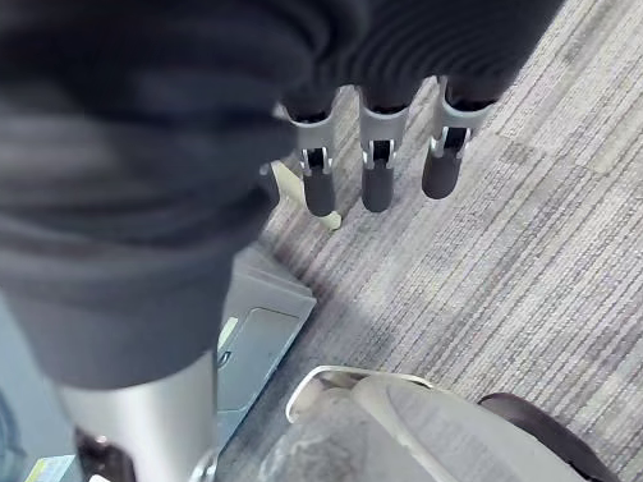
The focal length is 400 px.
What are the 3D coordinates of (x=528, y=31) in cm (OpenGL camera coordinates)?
(4.0, 4.0, -8.2)

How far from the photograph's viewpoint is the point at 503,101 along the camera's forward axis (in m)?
0.511

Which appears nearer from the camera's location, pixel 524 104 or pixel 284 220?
pixel 524 104

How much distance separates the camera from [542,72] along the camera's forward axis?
500 mm

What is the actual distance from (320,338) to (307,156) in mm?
387

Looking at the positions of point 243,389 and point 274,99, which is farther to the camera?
point 243,389

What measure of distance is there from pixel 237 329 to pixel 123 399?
1.237ft

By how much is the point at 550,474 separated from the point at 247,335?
0.329 m

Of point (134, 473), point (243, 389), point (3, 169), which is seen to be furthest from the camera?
point (243, 389)

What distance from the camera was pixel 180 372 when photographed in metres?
0.065

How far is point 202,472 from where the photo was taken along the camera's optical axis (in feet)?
0.244

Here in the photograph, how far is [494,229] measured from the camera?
0.459 metres

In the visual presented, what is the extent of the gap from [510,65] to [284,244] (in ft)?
1.688

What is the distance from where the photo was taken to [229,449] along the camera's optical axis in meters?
0.529

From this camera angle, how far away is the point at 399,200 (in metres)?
0.531

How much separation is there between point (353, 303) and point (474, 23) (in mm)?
447

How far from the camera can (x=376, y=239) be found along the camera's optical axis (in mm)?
526

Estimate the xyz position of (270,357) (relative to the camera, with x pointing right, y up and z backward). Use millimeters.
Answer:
(-64, -145, -491)

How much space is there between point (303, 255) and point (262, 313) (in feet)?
0.484

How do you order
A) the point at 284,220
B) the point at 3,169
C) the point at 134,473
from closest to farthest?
the point at 3,169 < the point at 134,473 < the point at 284,220

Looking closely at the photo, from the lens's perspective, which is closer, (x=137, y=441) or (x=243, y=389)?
(x=137, y=441)

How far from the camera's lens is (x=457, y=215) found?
1.596ft

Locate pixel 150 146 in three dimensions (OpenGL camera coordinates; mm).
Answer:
(-20, 11, -48)
